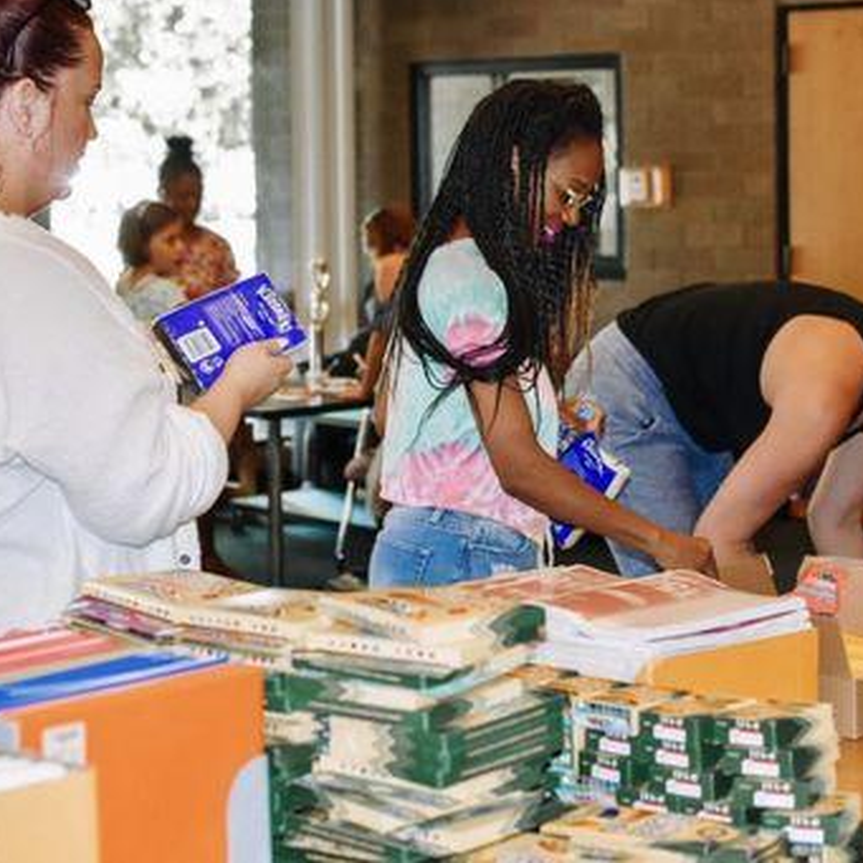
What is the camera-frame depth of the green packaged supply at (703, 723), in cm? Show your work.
Edge pixels: (643, 732), (752, 705)
True size parallel to the image plane ≈ 9.5 cm
Apparent size = √((752 - 643)² + (732 - 705)²) = 112 px
Focal length ≈ 2130 px
Distance = focal length × true size / apparent size = 2130 × 9.5 / 112 = 180.7 cm
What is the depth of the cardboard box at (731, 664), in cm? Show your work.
Edge pixels: (638, 677), (820, 676)
True size parallel to the image plane ≈ 18.1 cm
Apparent size = √((820 - 638)² + (677 - 676)²) = 182 px
Distance = focal length × true size / apparent size = 2130 × 18.1 / 182 = 211.8 cm
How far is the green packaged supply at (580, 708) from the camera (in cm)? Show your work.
Edge pixels: (542, 687), (628, 687)
True size parallel to the image plane ≈ 7.4 cm
Apparent size = 628 - 542 = 86 px
Distance = focal length × true size / apparent size = 2130 × 7.4 / 86 = 183.3 cm
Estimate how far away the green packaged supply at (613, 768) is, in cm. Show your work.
Edge pixels: (579, 764), (646, 776)
True size parallel to the image plane ≈ 5.8 cm
Apparent size = √((646 - 579)² + (776 - 764)²) = 68 px
Distance = focal length × true size / apparent size = 2130 × 5.8 / 68 = 181.7 cm
